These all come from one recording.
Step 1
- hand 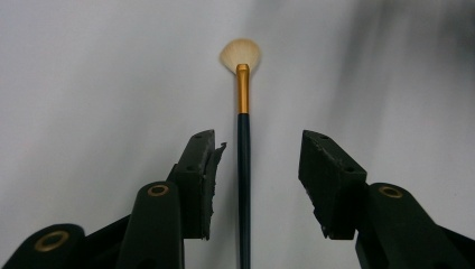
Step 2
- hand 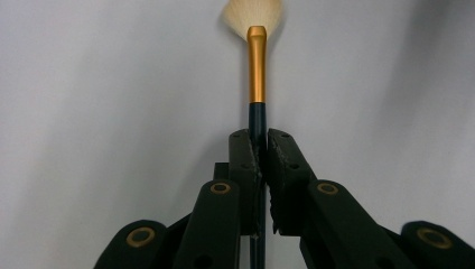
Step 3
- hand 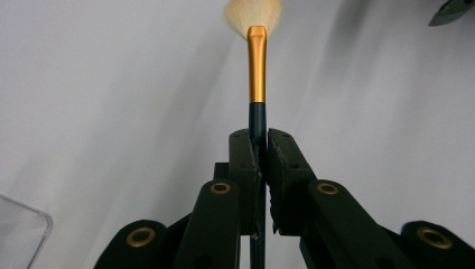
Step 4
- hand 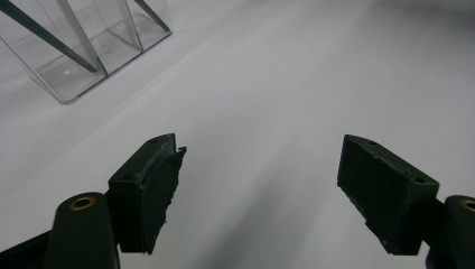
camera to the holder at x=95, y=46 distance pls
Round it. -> 19 cm.
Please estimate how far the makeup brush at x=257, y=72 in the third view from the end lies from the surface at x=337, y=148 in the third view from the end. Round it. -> 5 cm.
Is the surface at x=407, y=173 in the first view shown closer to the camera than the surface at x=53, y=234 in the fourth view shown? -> No.
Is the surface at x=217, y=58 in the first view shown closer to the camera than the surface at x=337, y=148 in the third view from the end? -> No.
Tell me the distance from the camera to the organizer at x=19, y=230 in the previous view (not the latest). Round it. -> 16 cm.
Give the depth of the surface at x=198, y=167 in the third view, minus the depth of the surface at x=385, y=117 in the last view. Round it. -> -3 cm.
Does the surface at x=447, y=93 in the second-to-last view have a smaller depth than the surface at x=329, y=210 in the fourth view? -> No.
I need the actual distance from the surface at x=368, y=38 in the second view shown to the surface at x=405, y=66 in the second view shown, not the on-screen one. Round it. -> 2 cm.
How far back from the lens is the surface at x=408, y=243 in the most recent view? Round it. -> 7 cm.
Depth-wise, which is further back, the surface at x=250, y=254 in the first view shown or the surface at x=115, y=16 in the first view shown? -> The surface at x=115, y=16 in the first view shown.
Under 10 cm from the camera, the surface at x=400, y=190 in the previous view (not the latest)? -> No.
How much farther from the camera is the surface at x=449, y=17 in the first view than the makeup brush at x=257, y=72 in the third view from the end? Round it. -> 11 cm.
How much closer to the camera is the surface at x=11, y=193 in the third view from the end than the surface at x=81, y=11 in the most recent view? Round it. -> 6 cm.
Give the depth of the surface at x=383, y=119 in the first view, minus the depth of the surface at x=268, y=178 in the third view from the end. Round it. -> 8 cm.
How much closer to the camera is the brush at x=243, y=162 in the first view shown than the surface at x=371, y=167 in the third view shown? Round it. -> 3 cm.
